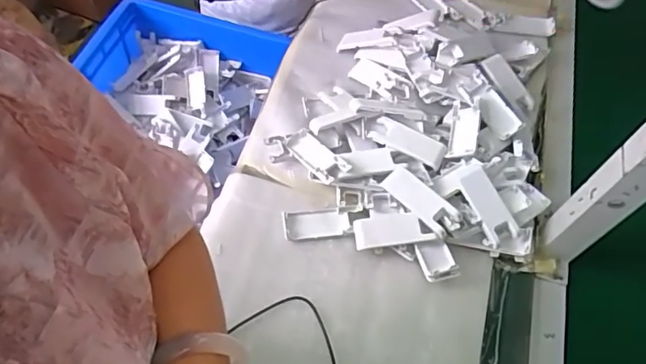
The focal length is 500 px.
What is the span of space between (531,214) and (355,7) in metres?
0.48

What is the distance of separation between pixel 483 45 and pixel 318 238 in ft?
1.32

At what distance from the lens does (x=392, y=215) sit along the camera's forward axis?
64.1cm

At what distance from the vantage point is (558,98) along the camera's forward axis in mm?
837

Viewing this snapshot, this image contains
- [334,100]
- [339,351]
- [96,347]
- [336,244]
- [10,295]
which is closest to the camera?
[10,295]

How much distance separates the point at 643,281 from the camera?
0.73 m

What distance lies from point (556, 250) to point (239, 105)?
597mm

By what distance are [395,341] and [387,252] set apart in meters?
0.11

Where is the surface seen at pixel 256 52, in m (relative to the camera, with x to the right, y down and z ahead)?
(-0.122, -0.238, 0.918)

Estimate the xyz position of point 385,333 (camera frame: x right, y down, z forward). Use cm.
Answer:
(7.2, 17.7, 59.5)

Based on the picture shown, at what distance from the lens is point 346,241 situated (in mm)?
644

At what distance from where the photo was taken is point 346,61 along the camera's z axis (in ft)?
2.60

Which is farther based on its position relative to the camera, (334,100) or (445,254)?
(334,100)

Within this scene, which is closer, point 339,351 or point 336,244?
point 339,351

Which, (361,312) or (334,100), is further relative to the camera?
(334,100)

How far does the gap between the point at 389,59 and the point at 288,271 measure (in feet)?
1.21

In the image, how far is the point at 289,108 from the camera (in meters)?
0.75

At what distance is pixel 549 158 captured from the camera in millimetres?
756

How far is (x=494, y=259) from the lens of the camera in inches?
25.74

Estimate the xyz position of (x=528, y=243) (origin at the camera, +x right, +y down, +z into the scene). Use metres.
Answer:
(0.250, 0.075, 0.631)

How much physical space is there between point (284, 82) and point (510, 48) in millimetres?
371

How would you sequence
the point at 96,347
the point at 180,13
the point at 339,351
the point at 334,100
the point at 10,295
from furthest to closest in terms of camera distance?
the point at 180,13
the point at 334,100
the point at 339,351
the point at 96,347
the point at 10,295

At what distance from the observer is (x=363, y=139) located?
695mm
